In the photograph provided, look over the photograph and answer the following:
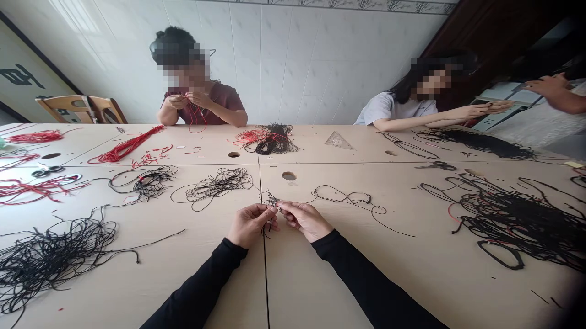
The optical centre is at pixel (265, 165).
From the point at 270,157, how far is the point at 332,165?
0.243 meters

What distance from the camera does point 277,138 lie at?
0.736m

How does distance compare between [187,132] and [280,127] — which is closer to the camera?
[187,132]

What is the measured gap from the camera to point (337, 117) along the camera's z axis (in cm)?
187.7

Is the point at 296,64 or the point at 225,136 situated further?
the point at 296,64

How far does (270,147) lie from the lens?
660mm

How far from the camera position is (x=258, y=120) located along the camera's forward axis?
1.940 meters

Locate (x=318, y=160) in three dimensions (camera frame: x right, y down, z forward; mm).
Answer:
(215, -27, 586)

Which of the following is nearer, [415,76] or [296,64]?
[415,76]

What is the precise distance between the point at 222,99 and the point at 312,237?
928 mm

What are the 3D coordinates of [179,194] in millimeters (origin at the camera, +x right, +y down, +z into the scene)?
(-251, 114, 420)

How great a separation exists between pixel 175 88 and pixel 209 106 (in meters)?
0.477

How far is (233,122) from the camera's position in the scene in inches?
33.39

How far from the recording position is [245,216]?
0.297 metres

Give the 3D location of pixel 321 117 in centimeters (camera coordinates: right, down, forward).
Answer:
(70.6, -81.0, 183.1)

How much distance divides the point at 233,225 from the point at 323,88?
6.367 ft

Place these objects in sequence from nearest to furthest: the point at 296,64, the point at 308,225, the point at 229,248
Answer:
the point at 229,248 < the point at 308,225 < the point at 296,64

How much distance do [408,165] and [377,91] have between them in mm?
1638

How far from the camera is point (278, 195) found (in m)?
0.419

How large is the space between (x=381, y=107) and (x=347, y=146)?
527 millimetres

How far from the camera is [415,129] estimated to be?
3.023 ft

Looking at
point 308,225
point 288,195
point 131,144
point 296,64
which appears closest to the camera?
point 308,225

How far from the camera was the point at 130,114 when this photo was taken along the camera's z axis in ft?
5.700
